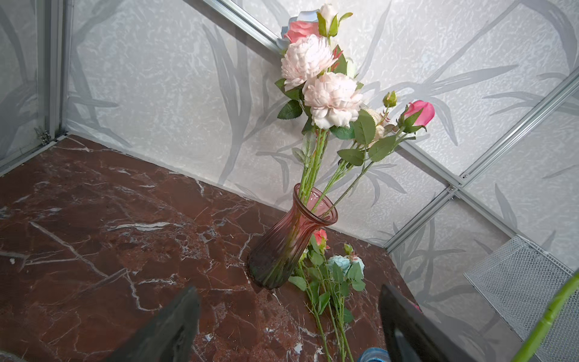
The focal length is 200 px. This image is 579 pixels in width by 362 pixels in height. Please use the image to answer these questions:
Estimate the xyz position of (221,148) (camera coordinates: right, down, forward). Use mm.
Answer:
(-196, -85, 590)

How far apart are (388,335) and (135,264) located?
16.03 inches

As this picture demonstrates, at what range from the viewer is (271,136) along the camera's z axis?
1.956 feet

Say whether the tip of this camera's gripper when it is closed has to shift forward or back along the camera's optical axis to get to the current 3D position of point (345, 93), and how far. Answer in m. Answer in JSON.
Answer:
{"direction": "forward", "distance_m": 0.154}

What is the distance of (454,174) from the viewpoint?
75.6 cm

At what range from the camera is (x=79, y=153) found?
1.446 feet

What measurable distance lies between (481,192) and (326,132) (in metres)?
0.793

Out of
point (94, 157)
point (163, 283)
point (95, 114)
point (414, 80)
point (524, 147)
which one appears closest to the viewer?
point (163, 283)

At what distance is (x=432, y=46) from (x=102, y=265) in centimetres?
84.0

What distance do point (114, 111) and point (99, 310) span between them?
417 mm

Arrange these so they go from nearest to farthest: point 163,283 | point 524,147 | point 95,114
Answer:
point 163,283 → point 95,114 → point 524,147

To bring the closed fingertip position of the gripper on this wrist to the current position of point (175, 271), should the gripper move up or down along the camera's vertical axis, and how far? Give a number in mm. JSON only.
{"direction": "down", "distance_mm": 105}

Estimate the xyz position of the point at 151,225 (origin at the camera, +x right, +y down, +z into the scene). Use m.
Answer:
(-0.278, 0.085, 0.412)

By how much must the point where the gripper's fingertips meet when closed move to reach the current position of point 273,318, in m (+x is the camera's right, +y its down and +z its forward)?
(-0.031, 0.209, 0.315)

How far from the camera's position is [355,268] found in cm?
58.0

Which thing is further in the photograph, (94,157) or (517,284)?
(517,284)

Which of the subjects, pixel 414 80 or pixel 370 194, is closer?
pixel 414 80

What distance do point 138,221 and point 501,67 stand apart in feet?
3.322

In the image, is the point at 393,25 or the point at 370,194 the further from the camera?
the point at 370,194

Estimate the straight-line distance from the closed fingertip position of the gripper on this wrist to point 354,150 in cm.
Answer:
35.3

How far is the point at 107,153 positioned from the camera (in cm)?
47.7

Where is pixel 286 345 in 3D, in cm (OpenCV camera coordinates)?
(-0.4, 29.2, 38.4)

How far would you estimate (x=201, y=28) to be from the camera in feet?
1.427

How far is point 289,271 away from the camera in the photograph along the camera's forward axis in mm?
432

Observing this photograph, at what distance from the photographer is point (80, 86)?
0.451 meters

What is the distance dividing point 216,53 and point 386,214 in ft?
2.662

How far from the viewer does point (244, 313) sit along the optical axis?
38.4 cm
